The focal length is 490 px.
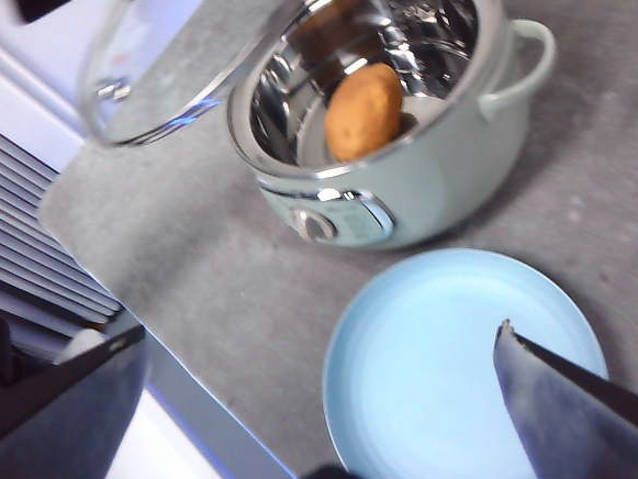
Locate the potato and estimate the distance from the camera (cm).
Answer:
(365, 112), 40.8 cm

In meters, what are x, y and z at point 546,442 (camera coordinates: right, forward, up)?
(0.049, 0.106, -0.043)

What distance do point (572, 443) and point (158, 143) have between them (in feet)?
2.316

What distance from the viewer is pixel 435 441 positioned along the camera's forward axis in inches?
14.03

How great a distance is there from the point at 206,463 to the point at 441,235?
0.961ft

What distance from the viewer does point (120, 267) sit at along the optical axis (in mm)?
626

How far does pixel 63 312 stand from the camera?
158.8cm

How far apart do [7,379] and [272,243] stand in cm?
28.3

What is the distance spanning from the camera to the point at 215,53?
76.7 cm

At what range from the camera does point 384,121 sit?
413 mm

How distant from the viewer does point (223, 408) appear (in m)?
0.462

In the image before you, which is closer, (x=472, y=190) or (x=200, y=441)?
(x=472, y=190)

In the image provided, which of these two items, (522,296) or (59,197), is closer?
(522,296)

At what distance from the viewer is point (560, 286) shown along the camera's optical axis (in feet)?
1.222

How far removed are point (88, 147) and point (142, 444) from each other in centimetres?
51.4

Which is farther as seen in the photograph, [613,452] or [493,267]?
[493,267]

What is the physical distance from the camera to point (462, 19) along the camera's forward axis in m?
0.405

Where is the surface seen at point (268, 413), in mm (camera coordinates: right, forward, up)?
(-44, 435, -153)
